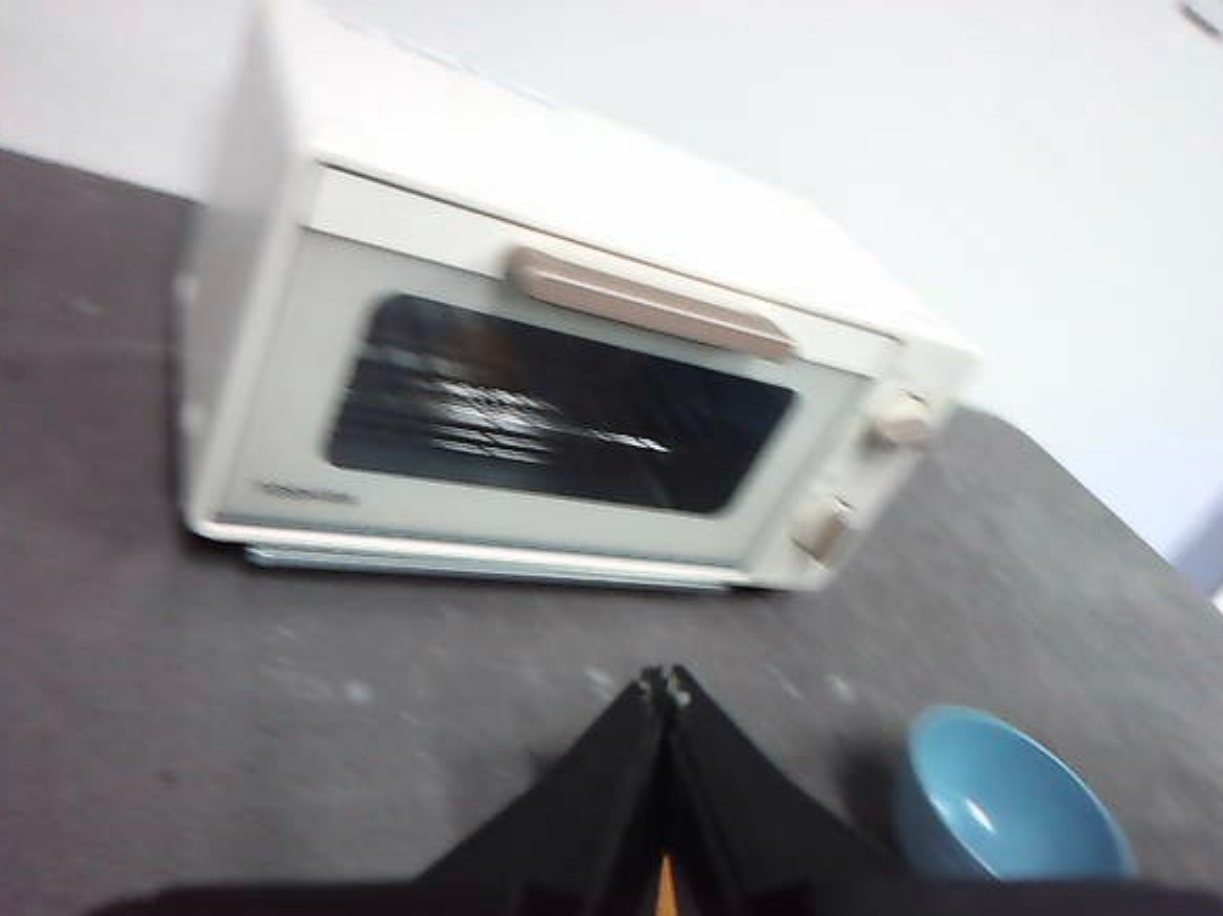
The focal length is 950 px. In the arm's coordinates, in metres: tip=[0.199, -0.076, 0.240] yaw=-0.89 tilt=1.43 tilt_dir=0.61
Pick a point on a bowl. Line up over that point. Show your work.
Bowl: at (1007, 795)
Going straight down, the gripper lands: below the image
Error right in the image ≈ 0.293 m
Error up in the image ≈ 0.276 m
Image right, in the arm's axes = (cos(yaw), sin(yaw)) = (cos(-0.89), sin(-0.89)) = (0.629, -0.777)
Image up, in the arm's axes = (-sin(yaw), cos(yaw)) = (0.777, 0.629)
Move = error right × image right + error up × image up = 0.293 × (0.629, -0.777) + 0.276 × (0.777, 0.629) = (0.399, -0.054) m
Goal = tip + move = (0.199, -0.076) + (0.399, -0.054) = (0.598, -0.130) m
Distance to move = √(0.399² + (-0.054)²) = 0.403 m
Lined up to begin with (within 0.02 m)? 0.403 ≥ 0.02, so no
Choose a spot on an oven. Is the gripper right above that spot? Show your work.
Oven: at (543, 400)
Going straight down, the gripper lands: below the image
Error right in the image ≈ -0.014 m
Error up in the image ≈ 0.306 m
Image right, in the arm's axes = (cos(yaw), sin(yaw)) = (cos(-0.89), sin(-0.89)) = (0.629, -0.777)
Image up, in the arm's axes = (-sin(yaw), cos(yaw)) = (0.777, 0.629)
Move = error right × image right + error up × image up = -0.014 × (0.629, -0.777) + 0.306 × (0.777, 0.629) = (0.229, 0.203) m
Goal = tip + move = (0.199, -0.076) + (0.229, 0.203) = (0.428, 0.127) m
Distance to move = √(0.229² + 0.203²) = 0.306 m
Lined up (within 0.02 m)? 0.306 ≥ 0.02, so no
